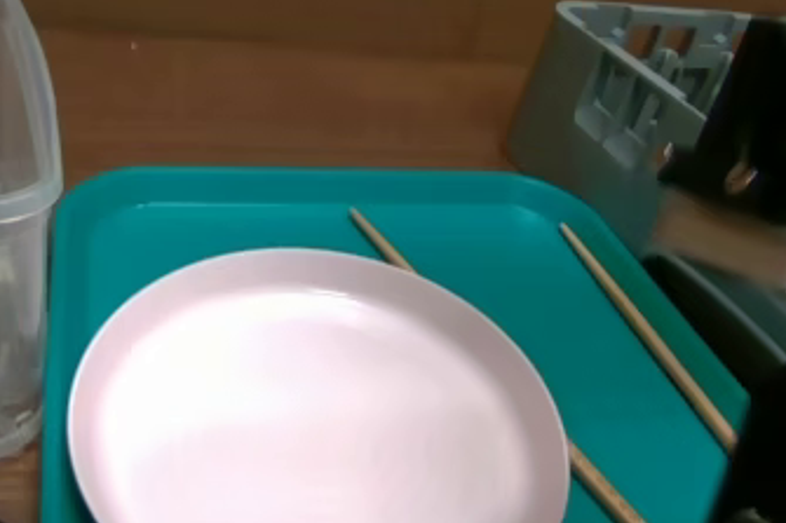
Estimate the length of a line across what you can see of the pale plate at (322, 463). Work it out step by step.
Actual size ≈ 18.1 cm
Edge pixels: (68, 414), (565, 484)
Size in pixels = √((565 - 68)² + (484 - 414)²) = 502 px
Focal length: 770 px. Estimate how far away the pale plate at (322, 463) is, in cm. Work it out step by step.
Depth = focal length · actual size / size in pixels = 770 · 18.1 / 502 = 27.8 cm
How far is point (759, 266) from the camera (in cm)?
15.4
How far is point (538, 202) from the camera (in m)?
0.457
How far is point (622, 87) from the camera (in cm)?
43.6
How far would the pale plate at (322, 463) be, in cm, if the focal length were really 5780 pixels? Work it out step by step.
Depth = focal length · actual size / size in pixels = 5780 · 18.1 / 502 = 208.4 cm
